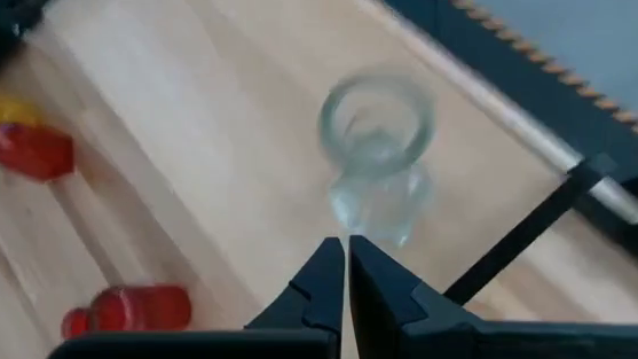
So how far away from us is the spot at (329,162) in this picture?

25.5 centimetres.

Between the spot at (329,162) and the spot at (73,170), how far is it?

Straight line: 37.5 centimetres.

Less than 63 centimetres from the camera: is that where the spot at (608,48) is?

No

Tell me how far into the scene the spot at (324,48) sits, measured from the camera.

The spot at (324,48) sits about 27.8 centimetres away.

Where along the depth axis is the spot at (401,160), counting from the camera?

That's 24.7 centimetres.

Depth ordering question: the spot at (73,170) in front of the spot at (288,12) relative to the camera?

No

